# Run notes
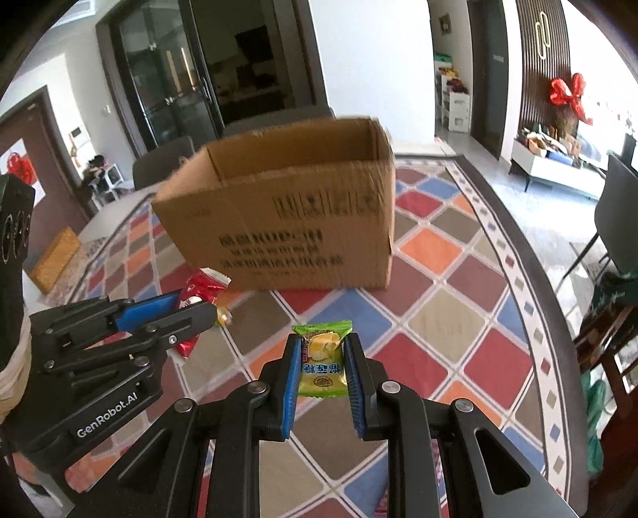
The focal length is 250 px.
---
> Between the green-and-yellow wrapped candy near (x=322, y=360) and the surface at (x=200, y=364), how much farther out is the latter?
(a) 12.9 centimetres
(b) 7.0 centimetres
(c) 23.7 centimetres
a
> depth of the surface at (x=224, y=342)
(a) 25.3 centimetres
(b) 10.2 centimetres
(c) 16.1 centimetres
a
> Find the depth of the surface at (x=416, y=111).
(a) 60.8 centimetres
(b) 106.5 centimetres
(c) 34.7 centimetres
b
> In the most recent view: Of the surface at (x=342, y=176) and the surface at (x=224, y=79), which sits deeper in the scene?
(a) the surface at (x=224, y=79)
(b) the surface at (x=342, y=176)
a
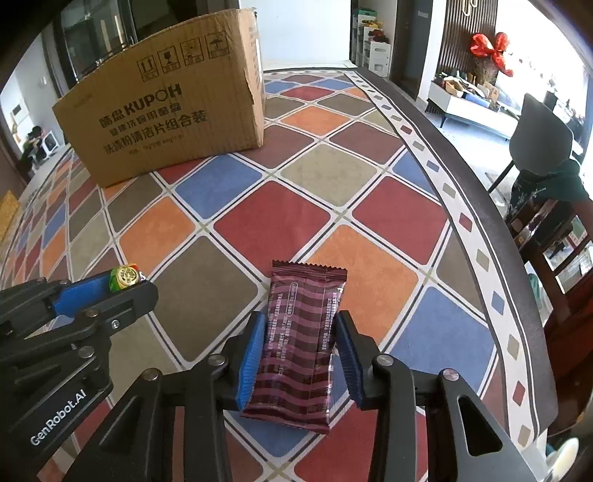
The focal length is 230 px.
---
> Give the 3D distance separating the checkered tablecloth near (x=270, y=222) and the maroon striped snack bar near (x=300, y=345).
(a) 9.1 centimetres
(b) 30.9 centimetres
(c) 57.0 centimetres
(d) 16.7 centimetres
a
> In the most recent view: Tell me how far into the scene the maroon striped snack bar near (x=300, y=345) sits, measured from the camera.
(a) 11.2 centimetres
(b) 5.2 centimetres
a
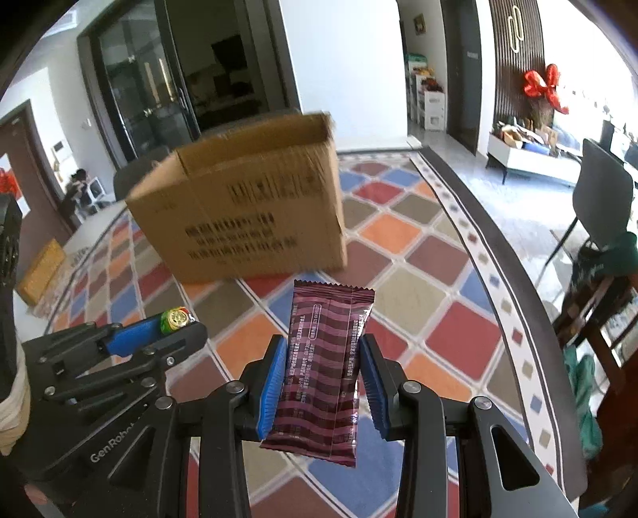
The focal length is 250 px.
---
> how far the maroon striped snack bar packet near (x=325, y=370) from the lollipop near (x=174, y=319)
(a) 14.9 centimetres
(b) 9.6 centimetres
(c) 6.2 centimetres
b
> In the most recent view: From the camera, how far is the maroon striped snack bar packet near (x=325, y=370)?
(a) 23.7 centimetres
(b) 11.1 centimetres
b
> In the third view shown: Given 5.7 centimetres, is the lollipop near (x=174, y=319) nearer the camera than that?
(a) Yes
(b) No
b
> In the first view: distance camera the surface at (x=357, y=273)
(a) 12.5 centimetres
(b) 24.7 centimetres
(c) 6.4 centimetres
b
